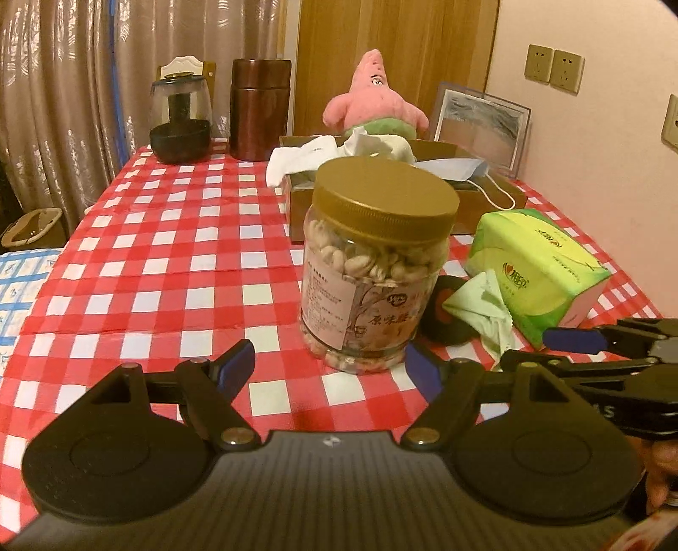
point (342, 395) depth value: 21.7 cm
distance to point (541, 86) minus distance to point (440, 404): 43.1 cm
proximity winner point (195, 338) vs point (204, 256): Point (195, 338)
